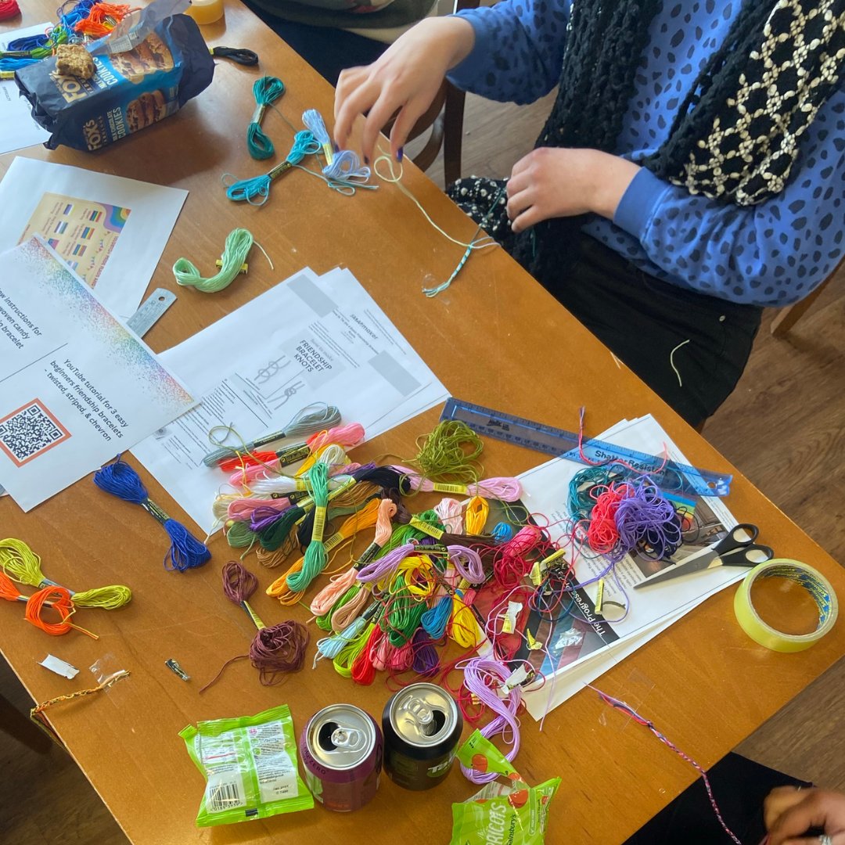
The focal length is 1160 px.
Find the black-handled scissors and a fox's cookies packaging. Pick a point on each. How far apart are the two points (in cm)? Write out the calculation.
Black-handled scissors: at (718, 556), depth ~ 109.6 cm
Fox's cookies packaging: at (120, 87), depth ~ 123.9 cm
Offset across the image ~ 77.1 cm
Depth offset = 123.9 - 109.6 = 14.3 cm
Total distance = sqrt(offset across the image**2 + depth offset**2) = sqrt(77.1**2 + 14.3**2) = 78.4 cm
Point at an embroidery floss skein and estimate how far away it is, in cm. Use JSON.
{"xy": [293, 453], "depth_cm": 112.3}
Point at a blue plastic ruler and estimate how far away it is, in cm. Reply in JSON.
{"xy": [569, 445], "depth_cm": 114.2}
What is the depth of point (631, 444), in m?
1.147
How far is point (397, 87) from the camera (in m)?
1.251
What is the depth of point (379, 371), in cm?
116.9
